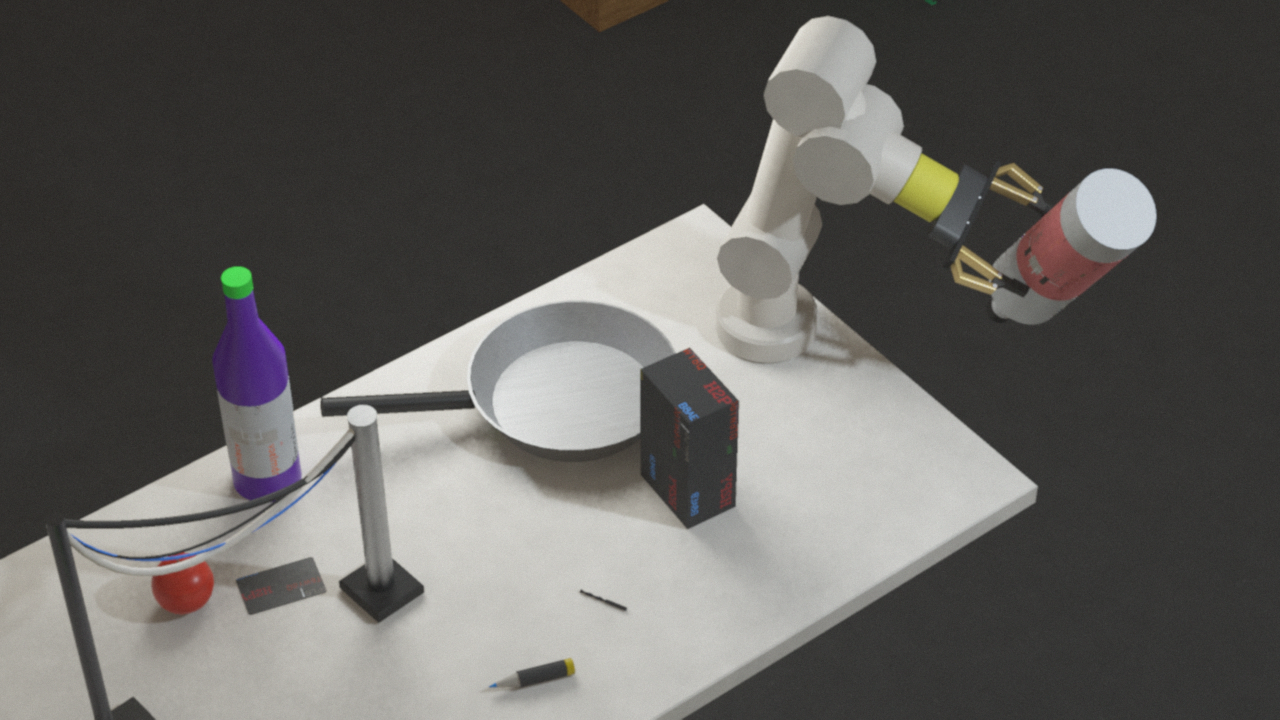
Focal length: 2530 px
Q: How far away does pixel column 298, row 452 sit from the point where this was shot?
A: 2.78 m
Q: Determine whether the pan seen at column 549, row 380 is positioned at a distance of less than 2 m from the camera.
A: no
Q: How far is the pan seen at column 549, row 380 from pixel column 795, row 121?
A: 0.45 m
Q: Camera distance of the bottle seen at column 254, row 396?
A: 2.66 m
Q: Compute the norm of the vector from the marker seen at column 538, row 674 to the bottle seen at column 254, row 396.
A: 0.42 m
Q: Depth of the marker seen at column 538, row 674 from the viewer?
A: 2.58 m
